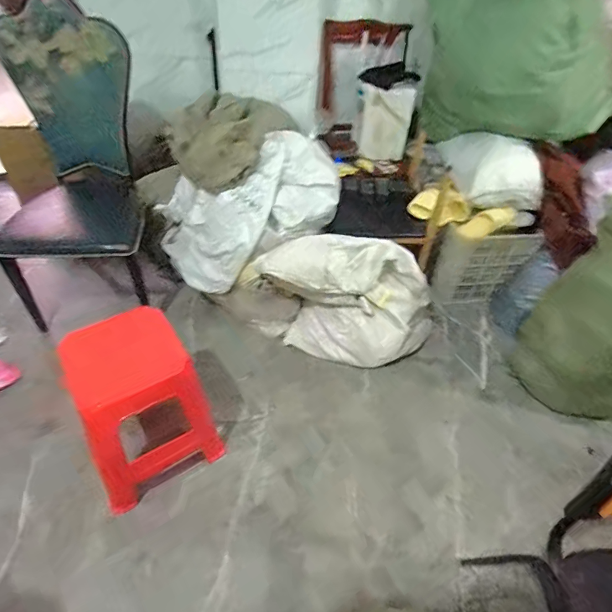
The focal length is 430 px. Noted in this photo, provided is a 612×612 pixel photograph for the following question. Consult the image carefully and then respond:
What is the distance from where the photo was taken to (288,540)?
120.8 cm

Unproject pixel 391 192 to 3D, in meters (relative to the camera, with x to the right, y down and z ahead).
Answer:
(0.350, -0.464, 1.742)

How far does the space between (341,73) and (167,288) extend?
4.048 feet

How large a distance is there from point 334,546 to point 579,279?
1210 mm

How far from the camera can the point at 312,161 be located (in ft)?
4.84

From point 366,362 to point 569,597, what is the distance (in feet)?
3.02

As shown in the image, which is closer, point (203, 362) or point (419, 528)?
point (419, 528)

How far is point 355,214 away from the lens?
1.80 meters

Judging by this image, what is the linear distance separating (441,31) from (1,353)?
199.5 cm

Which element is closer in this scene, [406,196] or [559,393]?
[559,393]

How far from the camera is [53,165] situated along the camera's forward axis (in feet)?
6.30

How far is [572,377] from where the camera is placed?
1.47 meters

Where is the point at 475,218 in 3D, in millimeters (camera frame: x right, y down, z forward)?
(679, -350, 1707)

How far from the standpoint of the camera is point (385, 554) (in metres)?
1.20

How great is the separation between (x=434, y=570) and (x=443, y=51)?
1.79 m

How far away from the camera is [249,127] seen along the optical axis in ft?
5.02

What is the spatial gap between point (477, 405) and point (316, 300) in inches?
27.58

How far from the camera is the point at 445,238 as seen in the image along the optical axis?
1.76 meters

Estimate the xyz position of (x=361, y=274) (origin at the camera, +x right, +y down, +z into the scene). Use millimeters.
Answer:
(196, -111, 1513)

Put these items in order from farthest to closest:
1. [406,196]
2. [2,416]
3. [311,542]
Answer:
[406,196]
[2,416]
[311,542]

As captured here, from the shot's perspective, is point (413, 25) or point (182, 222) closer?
point (182, 222)

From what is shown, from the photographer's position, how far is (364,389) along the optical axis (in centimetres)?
161.1

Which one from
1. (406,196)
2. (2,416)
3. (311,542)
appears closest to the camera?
(311,542)
